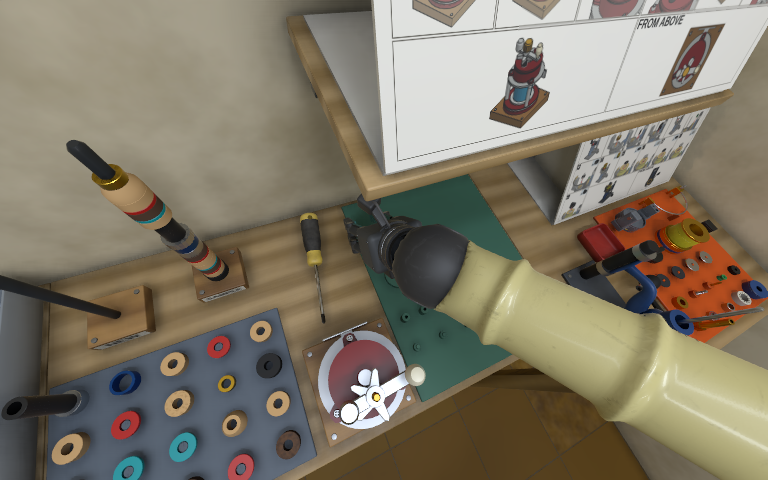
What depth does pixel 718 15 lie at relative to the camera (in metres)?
0.239

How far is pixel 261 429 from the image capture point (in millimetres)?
389

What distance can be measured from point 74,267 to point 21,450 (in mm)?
236

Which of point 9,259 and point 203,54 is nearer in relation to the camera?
point 203,54

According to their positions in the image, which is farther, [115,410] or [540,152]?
[115,410]

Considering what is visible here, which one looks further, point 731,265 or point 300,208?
point 731,265

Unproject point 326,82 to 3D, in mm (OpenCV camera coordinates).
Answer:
(-46, -127, 225)

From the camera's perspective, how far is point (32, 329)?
0.391 metres

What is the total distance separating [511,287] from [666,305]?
1.984 ft

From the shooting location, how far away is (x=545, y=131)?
0.226 m

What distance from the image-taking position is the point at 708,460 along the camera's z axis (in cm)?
16.2

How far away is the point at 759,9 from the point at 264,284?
66.3 cm

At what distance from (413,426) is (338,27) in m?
1.224

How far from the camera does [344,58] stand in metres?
0.237

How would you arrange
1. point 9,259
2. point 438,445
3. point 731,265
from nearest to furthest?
point 9,259 → point 731,265 → point 438,445

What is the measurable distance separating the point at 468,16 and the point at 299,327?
0.446 m

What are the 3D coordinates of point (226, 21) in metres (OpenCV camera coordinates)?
(-0.139, -0.192, 0.246)

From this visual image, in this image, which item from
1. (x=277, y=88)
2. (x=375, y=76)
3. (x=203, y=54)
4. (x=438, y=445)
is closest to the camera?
(x=375, y=76)

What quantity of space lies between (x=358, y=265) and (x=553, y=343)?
36.4cm

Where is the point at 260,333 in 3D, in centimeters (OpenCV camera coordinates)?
(-19.5, 14.8, 44.2)

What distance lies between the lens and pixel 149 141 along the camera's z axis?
310 millimetres

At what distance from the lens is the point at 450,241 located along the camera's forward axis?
0.858 ft

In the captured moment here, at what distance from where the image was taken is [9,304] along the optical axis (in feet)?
1.220
